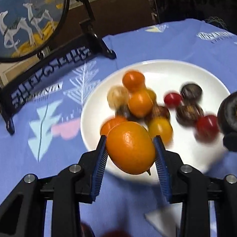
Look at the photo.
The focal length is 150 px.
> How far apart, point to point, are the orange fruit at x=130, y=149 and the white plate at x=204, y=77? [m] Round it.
The distance is about 0.24m.
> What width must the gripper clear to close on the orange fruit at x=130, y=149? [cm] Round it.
I'd estimate 3cm.
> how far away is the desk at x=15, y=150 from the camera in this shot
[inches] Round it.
Approximately 11in.
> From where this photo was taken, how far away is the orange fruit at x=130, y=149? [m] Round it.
0.09m.
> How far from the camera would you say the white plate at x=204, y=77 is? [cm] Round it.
Maybe 27cm.
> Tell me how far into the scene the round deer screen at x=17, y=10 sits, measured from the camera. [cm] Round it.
Somewhere near 26cm.
